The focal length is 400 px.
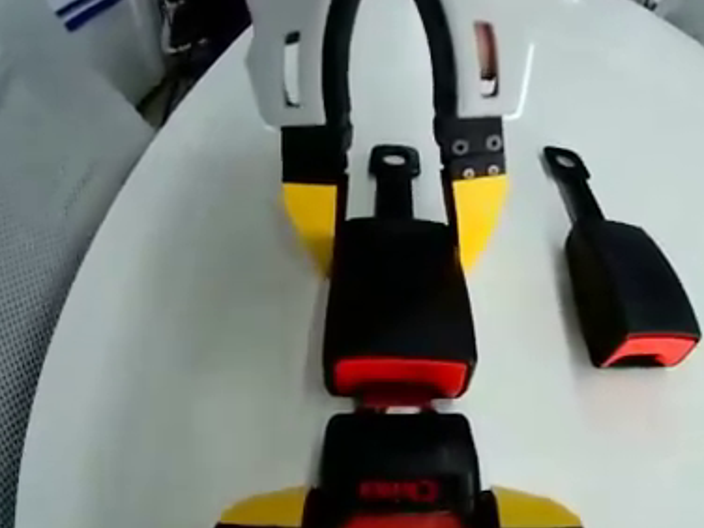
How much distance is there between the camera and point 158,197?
223 millimetres

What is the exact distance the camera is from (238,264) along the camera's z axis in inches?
7.29

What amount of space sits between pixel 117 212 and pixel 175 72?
6.786 ft

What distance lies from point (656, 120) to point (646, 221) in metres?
0.190

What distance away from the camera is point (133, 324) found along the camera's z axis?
0.549 ft

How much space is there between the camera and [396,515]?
0.095 m

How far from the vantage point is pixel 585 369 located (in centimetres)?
14.3

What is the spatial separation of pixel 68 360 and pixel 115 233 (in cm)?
8.2

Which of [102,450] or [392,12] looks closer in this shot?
[102,450]

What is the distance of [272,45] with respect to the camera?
0.121m

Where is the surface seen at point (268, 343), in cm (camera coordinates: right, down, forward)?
(-3.5, 3.2, 15.8)

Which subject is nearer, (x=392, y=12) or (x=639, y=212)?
(x=639, y=212)

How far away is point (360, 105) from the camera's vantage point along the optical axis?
0.898 feet

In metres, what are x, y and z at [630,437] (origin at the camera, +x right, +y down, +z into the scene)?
(0.114, 0.068, 0.122)

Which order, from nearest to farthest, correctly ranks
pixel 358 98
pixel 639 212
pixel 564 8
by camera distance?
pixel 639 212 → pixel 358 98 → pixel 564 8

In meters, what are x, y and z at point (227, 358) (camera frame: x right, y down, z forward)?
(-0.052, 0.038, 0.155)

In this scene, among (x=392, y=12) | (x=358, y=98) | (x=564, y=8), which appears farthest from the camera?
(x=564, y=8)

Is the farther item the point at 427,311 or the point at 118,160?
the point at 118,160

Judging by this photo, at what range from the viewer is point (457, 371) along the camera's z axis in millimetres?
121

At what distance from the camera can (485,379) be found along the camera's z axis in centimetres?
14.4

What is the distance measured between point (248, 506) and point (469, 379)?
81 millimetres

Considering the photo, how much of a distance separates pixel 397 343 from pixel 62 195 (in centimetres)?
23.2

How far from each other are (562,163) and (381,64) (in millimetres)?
188
